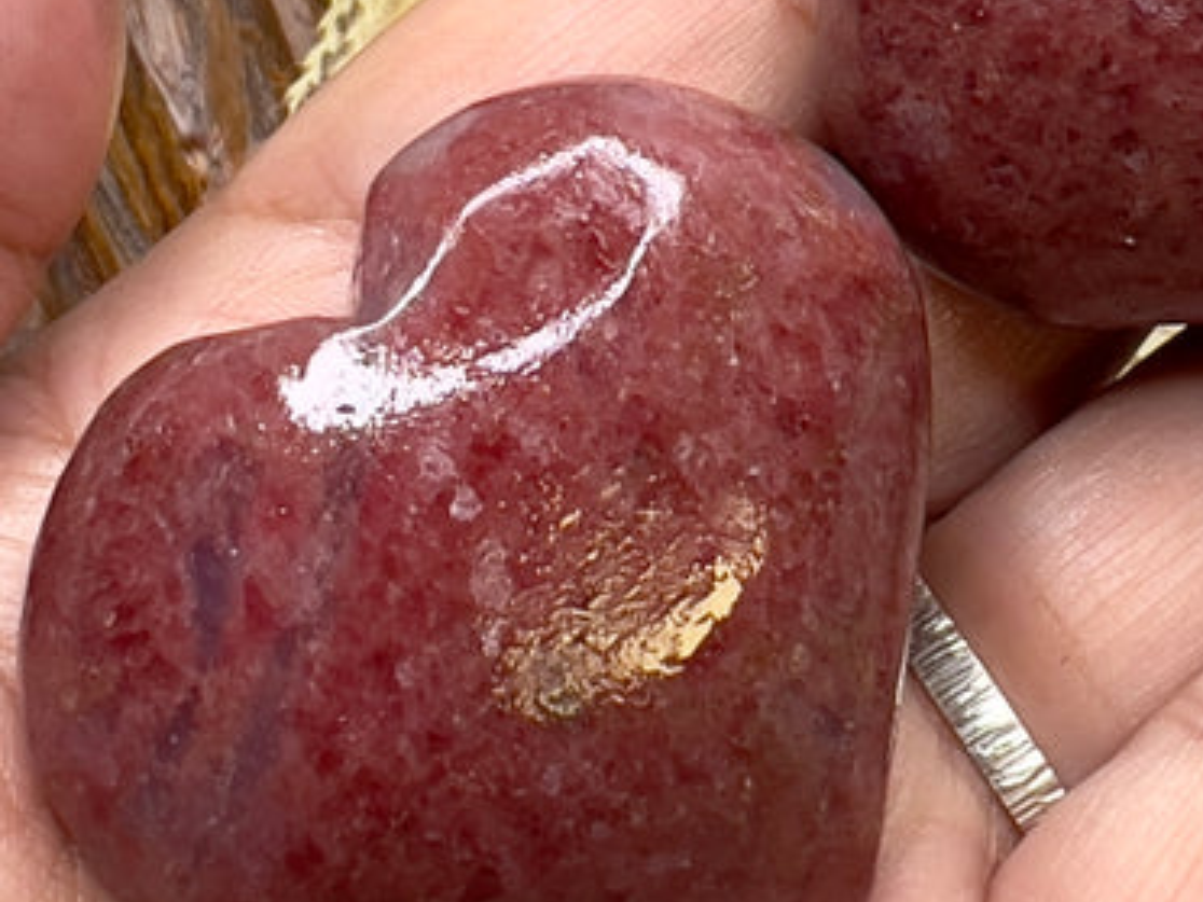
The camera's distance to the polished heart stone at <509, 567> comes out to 6.7 inches.
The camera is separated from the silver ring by 7.6 inches.
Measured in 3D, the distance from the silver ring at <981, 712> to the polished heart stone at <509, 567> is 1.3 inches.
